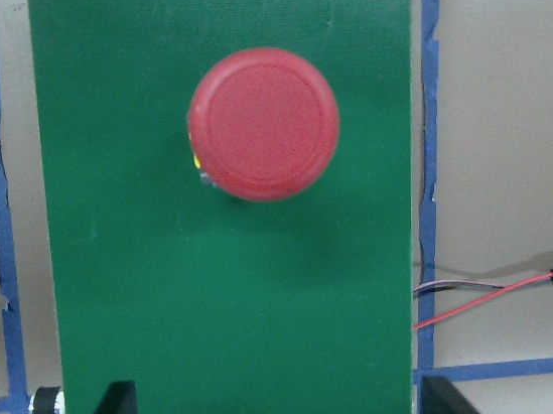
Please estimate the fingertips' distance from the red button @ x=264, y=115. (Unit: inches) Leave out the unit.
3.6
